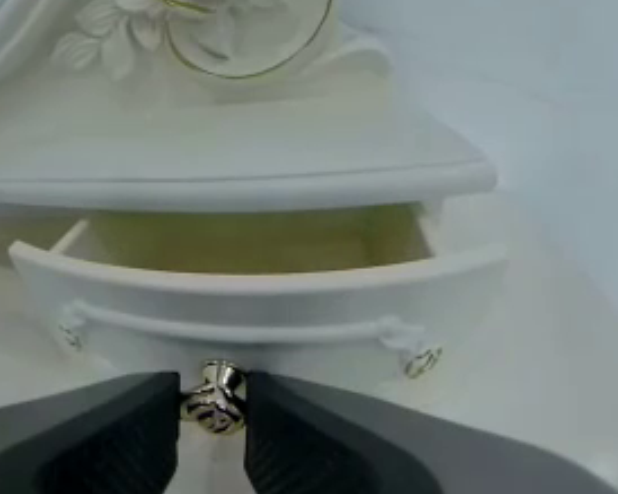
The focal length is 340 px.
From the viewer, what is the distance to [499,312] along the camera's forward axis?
194mm

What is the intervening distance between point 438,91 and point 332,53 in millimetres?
94

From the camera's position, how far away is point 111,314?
100 mm

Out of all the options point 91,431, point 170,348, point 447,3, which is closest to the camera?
point 91,431

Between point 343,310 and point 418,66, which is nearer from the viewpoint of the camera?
point 343,310

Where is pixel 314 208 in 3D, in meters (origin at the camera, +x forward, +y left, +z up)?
(0.118, -0.002, 0.013)

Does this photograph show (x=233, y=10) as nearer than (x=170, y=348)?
No

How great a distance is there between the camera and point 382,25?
22.4 cm

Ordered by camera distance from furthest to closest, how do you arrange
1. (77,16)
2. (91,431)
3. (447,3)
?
(447,3) → (77,16) → (91,431)

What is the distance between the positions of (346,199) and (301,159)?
25mm

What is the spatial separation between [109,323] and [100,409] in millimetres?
37

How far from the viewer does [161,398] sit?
0.292ft

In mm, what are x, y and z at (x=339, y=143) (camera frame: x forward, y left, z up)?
(143, -14, 44)

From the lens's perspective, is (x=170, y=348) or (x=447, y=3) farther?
(x=447, y=3)

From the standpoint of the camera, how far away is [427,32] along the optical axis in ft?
0.74

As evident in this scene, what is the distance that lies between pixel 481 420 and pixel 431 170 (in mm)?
107

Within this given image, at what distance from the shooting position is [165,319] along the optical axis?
102 mm

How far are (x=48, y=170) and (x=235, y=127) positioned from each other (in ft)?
0.33

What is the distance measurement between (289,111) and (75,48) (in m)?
0.17

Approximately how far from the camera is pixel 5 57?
0.17 m

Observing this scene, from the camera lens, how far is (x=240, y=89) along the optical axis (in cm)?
21.1

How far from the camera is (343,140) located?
14.6cm

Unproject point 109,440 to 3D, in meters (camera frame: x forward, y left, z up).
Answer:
(0.066, 0.044, -0.047)
